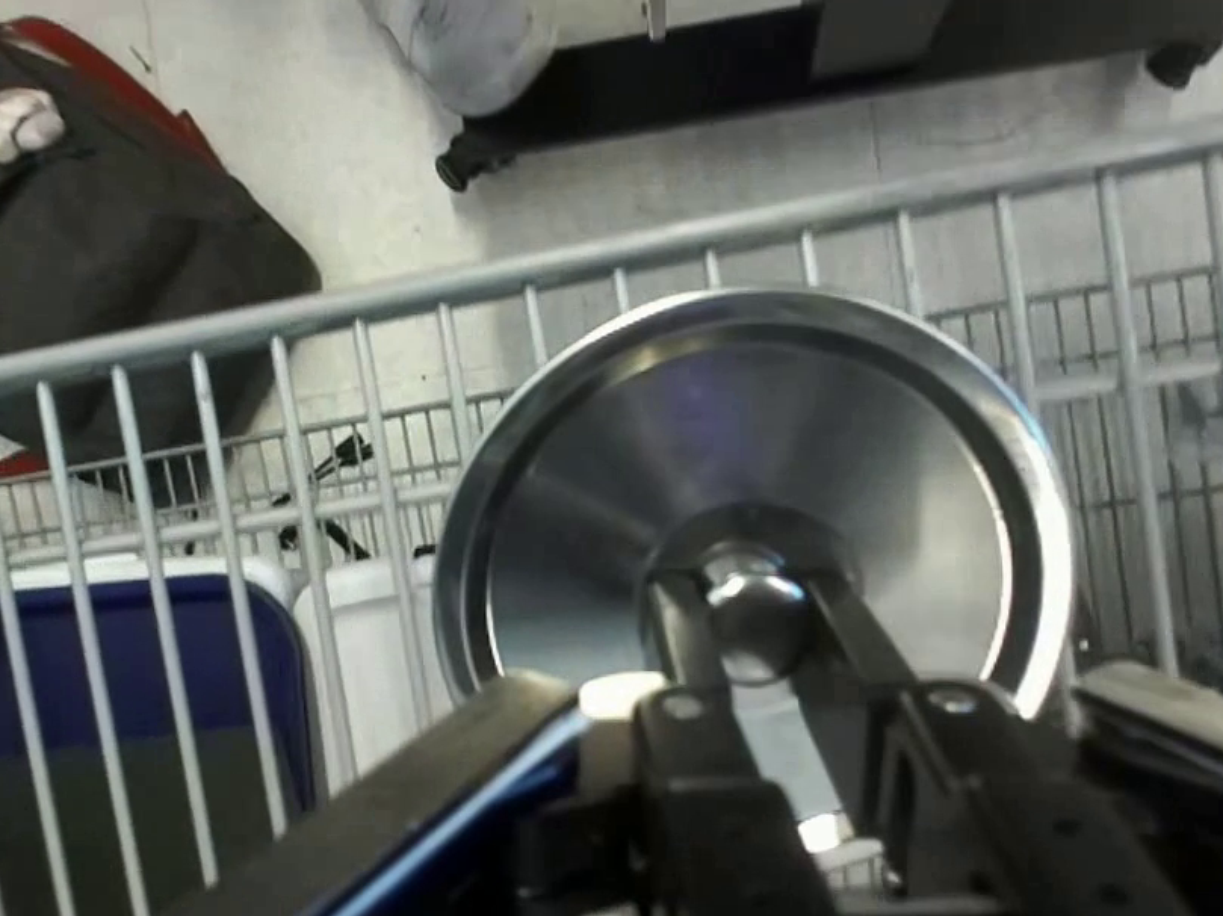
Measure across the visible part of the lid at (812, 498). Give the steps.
Physical size ≈ 10.9 cm
Edges: (458, 485), (1065, 508)
Size in the image = √((1065 - 458)² + (508 - 485)²) = 607 px
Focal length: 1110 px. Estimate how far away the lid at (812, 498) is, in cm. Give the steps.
Depth = focal length · physical size / size in the image = 1110 · 10.9 / 607 = 19.9 cm
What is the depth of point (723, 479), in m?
0.205
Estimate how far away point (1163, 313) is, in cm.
84.4
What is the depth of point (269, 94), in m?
0.986
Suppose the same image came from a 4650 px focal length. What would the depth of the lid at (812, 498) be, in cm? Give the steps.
Depth = focal length · physical size / size in the image = 4650 · 10.9 / 607 = 83.5 cm
